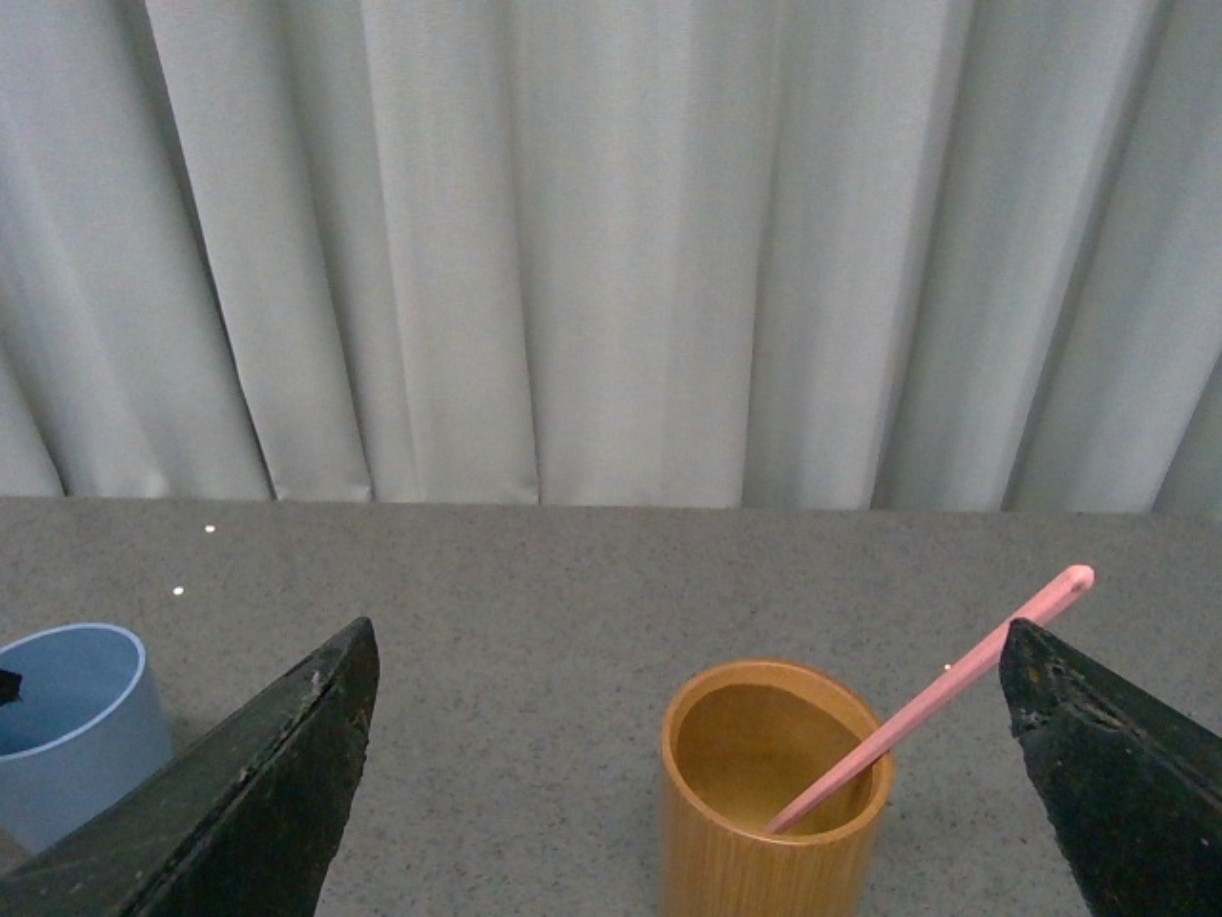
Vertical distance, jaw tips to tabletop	280 mm.
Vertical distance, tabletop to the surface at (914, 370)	101 mm.
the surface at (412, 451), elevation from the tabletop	46 mm.
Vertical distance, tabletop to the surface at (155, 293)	180 mm.
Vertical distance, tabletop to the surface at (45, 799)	73 mm.
